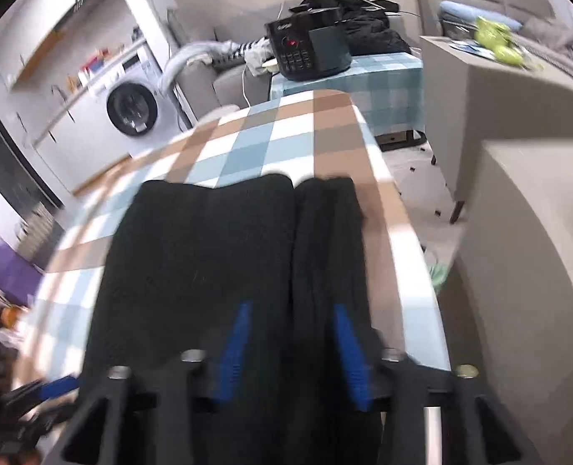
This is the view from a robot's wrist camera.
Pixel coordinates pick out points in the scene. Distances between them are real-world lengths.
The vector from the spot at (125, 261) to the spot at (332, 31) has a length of 949 mm.
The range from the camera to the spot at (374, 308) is 168 mm.
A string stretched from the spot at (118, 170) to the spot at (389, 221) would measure 705 mm.
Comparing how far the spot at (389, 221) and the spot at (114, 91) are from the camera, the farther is the spot at (114, 91).
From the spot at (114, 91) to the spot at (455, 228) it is 2825 mm.
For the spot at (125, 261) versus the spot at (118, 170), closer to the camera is the spot at (125, 261).
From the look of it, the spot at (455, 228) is 682 mm from the camera.
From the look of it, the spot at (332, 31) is 700 mm from the camera.
